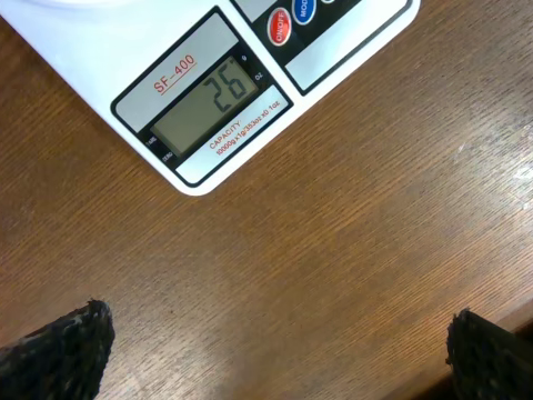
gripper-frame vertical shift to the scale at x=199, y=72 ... Up 5.2 cm.
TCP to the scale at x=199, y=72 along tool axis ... 10.5 cm.
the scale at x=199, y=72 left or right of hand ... Left.
